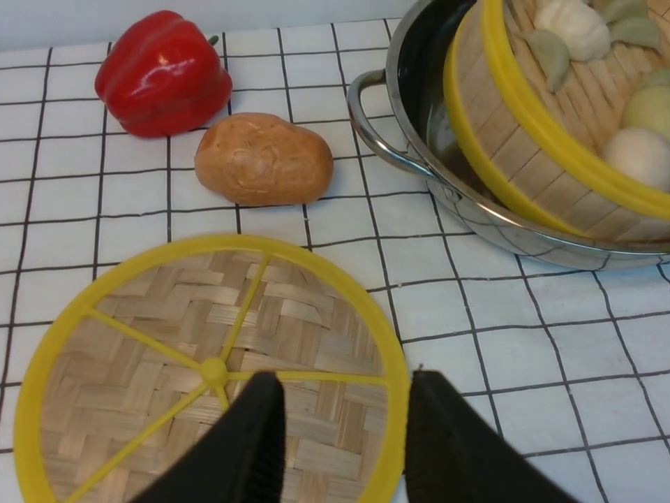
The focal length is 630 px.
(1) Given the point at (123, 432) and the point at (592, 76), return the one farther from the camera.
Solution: the point at (592, 76)
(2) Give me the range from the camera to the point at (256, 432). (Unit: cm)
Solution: about 9.0 centimeters
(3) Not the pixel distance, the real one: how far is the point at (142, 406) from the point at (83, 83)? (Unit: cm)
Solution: about 29.0 centimeters
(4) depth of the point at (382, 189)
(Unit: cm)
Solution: about 45.5 centimeters
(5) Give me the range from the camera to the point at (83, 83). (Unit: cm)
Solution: about 50.0 centimeters
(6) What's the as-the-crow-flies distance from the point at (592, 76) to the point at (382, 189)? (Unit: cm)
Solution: about 16.2 centimeters
